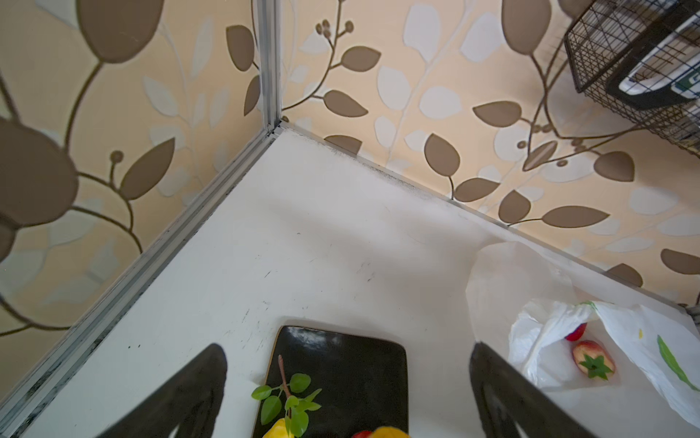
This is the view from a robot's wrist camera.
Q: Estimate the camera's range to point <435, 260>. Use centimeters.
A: About 51.6 centimeters.
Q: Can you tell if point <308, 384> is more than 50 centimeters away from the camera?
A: No.
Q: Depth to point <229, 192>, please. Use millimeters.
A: About 490 millimeters.
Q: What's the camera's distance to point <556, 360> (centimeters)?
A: About 45.8 centimeters.
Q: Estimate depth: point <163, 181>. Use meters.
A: About 0.413 meters.
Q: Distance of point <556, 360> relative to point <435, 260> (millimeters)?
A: About 272 millimeters.
